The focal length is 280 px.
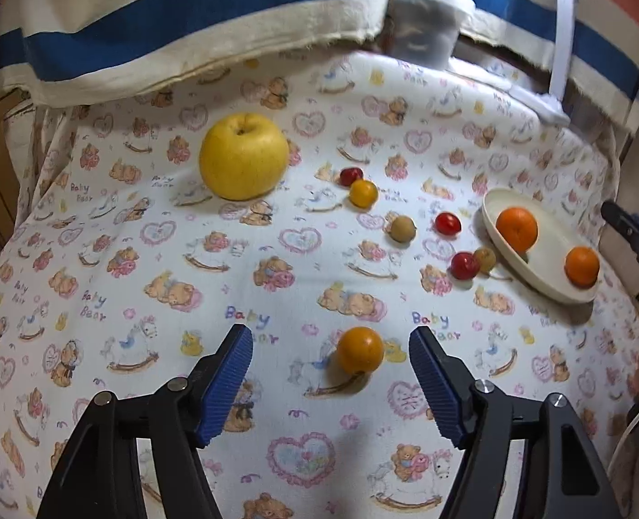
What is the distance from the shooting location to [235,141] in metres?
0.21

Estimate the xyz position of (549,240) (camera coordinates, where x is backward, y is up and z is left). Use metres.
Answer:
(-0.285, 0.025, -0.315)

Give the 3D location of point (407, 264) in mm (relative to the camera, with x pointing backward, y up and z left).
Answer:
(-231, -4, -75)

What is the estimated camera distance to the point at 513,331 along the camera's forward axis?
190 millimetres

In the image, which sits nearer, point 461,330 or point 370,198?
point 461,330

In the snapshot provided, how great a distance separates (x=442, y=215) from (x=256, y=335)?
0.21 metres

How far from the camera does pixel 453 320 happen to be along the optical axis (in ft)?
0.64

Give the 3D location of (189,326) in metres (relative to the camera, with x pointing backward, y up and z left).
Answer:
(-0.168, -0.044, 0.087)

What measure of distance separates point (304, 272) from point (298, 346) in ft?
0.20

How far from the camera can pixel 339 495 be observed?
0.11 metres

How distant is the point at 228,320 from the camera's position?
0.576 ft

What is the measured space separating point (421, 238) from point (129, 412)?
0.852 feet

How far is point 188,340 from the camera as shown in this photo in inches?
6.33

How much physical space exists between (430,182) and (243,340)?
1.019 feet

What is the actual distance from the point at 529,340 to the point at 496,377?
61 mm

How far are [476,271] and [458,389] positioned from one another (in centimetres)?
17.3

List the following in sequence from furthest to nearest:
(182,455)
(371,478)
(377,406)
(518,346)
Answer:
(518,346) → (377,406) → (371,478) → (182,455)

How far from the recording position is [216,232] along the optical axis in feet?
0.76

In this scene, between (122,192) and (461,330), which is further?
(122,192)

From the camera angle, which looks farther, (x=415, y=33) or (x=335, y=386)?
(x=415, y=33)

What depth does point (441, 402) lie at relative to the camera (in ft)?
0.25

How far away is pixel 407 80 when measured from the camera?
244 mm

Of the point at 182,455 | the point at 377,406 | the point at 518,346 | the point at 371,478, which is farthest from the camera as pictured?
the point at 518,346
